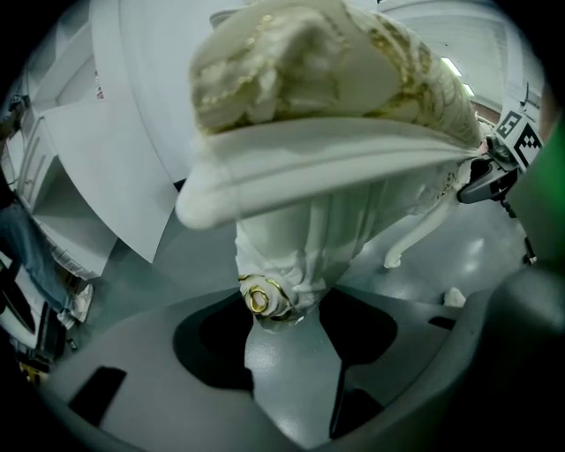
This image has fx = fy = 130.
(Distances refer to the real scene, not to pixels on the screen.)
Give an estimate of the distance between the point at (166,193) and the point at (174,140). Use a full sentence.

The Euclidean distance from the point at (166,193) to the point at (174,140) measures 31.7 cm.

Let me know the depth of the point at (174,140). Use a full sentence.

The point at (174,140) is at a depth of 52.0 cm.

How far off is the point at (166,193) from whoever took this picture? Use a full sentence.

The point at (166,193) appears at a camera distance of 63.7 cm.

